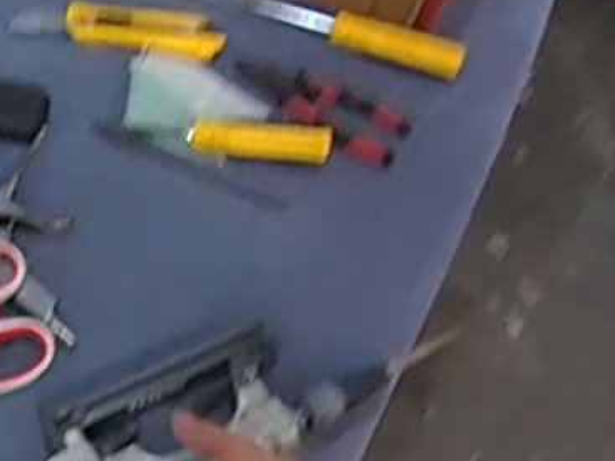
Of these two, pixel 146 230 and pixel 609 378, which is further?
pixel 609 378

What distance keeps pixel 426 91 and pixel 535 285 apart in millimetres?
901

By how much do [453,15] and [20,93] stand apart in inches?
15.15

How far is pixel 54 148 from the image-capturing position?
2.570 feet

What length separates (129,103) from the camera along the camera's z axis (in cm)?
82.5

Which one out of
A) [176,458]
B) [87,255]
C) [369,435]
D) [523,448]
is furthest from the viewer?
[523,448]

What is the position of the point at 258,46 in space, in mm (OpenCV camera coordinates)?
(-46, -164, 879)

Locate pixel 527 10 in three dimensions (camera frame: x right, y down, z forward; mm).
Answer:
(191, -196, 931)

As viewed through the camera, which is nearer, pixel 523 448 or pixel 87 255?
pixel 87 255

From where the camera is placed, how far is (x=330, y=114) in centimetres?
86.9

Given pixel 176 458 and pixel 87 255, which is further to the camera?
pixel 87 255

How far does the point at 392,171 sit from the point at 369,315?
128 mm

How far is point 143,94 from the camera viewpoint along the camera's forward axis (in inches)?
32.72

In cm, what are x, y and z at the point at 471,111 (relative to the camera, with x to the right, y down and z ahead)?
(14.2, -10.5, 91.5)

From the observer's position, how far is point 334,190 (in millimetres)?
849

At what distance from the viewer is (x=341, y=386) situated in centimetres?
71.7

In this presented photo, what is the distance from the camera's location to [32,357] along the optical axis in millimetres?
685

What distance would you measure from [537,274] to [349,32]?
3.133 feet

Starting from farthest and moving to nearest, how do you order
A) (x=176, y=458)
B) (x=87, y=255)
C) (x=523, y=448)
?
(x=523, y=448) → (x=87, y=255) → (x=176, y=458)

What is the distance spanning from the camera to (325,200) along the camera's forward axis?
843 millimetres

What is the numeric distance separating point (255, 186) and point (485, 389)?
870mm

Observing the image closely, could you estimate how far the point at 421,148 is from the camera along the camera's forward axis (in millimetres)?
886

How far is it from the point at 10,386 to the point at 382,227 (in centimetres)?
35.3
